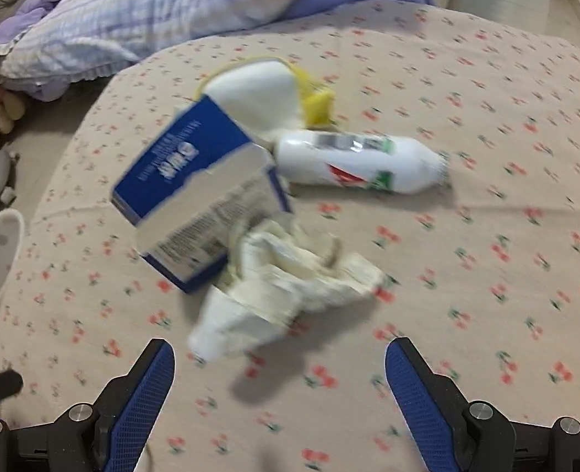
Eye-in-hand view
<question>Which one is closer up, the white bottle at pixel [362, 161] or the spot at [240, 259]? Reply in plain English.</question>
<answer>The spot at [240, 259] is nearer.</answer>
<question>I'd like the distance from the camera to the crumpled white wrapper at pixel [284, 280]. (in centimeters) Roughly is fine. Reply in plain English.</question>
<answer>Roughly 17 centimetres from the viewpoint.</answer>
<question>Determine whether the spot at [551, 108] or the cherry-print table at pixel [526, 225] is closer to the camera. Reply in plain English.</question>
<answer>Closer: the cherry-print table at pixel [526, 225]</answer>
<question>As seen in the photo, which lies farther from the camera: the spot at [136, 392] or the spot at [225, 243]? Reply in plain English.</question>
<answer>Farther: the spot at [225, 243]</answer>
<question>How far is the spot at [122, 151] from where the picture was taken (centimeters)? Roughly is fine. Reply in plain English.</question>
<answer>It's 33 centimetres away.</answer>
